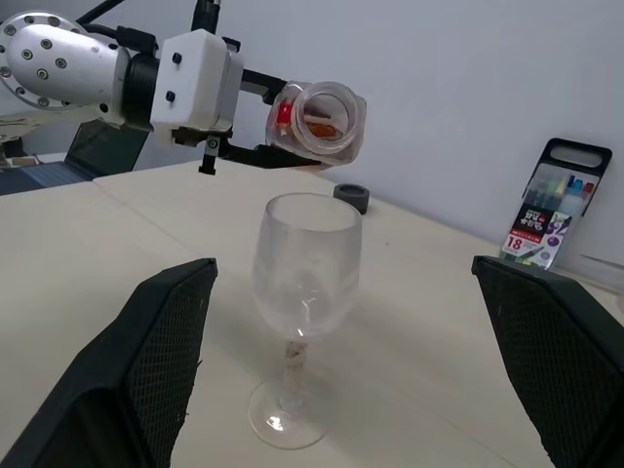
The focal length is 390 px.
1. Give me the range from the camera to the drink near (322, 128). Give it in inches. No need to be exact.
9 in
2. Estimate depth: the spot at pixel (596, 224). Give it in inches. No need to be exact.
20 in
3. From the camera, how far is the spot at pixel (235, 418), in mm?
286 mm
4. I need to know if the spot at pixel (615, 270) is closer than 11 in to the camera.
No
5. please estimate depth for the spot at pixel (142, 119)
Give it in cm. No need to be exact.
23 cm
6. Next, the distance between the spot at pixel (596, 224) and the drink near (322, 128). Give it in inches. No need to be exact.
19 in
